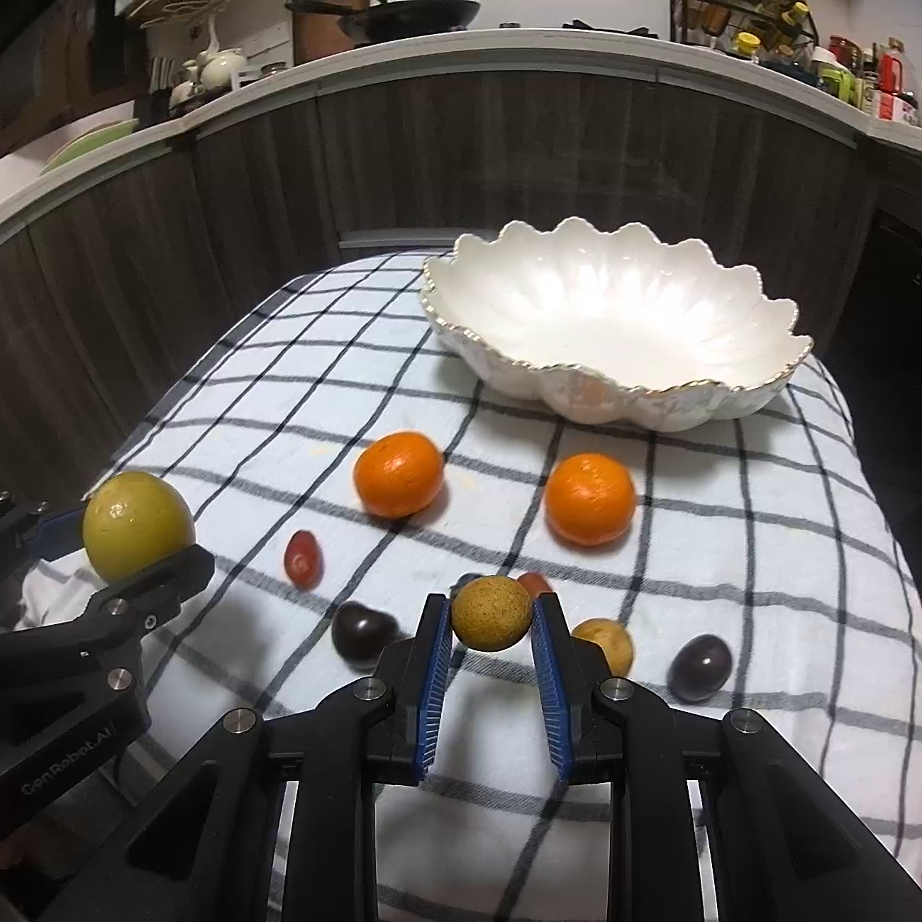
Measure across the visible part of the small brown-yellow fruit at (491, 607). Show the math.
Actual span ≈ 2.0 cm
Endpoints: (491, 576), (491, 651)
Span in the image = 651 − 576 = 75 px
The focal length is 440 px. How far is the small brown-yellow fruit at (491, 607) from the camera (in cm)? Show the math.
Distance from the camera = focal length × actual span ÷ span in the image = 440 × 2.0 ÷ 75 = 11.7 cm
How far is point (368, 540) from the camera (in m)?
0.21
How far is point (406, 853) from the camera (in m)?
0.12
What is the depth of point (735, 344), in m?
0.30
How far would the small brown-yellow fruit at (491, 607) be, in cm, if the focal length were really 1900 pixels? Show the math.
Distance from the camera = focal length × actual span ÷ span in the image = 1900 × 2.0 ÷ 75 = 50.7 cm
